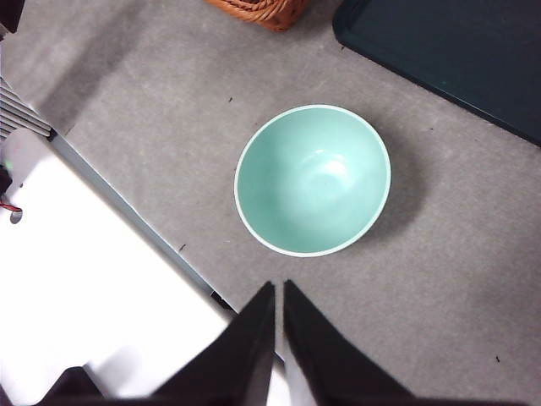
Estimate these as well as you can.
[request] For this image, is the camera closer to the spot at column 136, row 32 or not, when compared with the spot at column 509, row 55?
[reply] no
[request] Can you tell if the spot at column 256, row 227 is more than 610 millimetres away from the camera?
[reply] no
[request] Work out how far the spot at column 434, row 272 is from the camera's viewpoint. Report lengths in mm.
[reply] 292 millimetres
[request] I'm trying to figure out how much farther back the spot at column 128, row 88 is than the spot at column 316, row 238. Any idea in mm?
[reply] 131 millimetres
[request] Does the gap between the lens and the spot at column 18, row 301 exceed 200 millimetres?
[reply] yes
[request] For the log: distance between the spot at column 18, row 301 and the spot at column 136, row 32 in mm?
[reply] 336 millimetres
